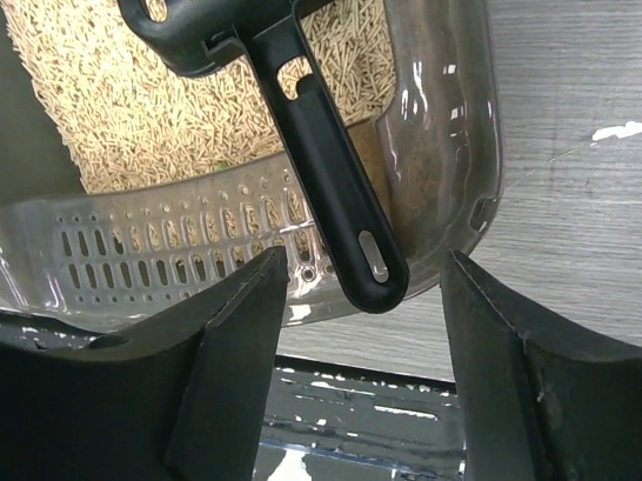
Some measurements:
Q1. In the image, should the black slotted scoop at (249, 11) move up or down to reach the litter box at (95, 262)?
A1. Down

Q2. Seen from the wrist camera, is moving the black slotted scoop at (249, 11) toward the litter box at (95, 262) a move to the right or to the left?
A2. Left

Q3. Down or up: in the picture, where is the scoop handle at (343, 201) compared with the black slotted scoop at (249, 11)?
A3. Down

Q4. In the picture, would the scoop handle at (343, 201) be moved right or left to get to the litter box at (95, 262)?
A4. Left

